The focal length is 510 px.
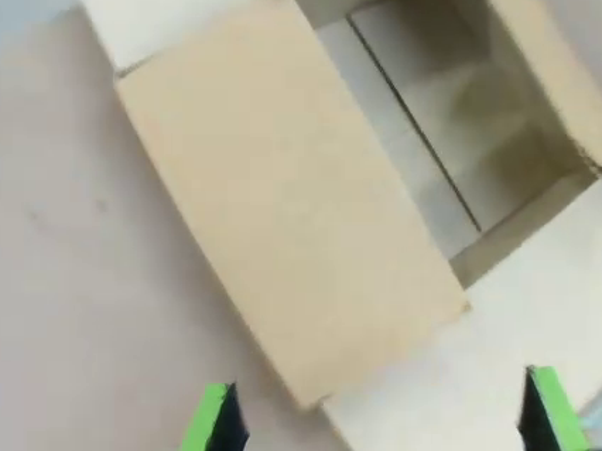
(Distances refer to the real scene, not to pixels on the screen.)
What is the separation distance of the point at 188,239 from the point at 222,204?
111mm

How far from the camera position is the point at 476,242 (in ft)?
1.498

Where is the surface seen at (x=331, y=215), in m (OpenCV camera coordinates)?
(0.018, -0.006, 0.304)

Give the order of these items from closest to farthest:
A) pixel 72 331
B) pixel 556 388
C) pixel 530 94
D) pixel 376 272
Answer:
pixel 556 388, pixel 376 272, pixel 72 331, pixel 530 94

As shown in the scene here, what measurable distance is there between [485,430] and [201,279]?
0.809ft

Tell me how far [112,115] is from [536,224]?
36.5 centimetres

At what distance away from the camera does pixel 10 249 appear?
378mm

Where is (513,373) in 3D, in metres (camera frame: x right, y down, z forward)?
(0.153, 0.108, 0.340)

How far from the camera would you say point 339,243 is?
0.995 feet

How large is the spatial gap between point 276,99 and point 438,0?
0.293 meters

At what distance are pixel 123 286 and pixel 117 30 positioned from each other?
0.196m

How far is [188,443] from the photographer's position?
0.111m

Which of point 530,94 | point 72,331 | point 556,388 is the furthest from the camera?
point 530,94

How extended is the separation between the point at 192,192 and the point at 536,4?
0.333 metres

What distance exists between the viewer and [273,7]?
1.004ft

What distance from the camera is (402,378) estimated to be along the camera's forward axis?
32.8 cm

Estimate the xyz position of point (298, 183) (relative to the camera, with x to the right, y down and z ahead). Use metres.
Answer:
(-0.001, -0.025, 0.306)

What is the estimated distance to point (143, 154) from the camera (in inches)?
16.25

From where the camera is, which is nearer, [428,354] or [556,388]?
[556,388]

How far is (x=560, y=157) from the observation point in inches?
19.05

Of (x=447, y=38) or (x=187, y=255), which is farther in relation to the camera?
(x=447, y=38)

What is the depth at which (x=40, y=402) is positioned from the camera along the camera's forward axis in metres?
0.365

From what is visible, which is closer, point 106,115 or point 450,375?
point 450,375
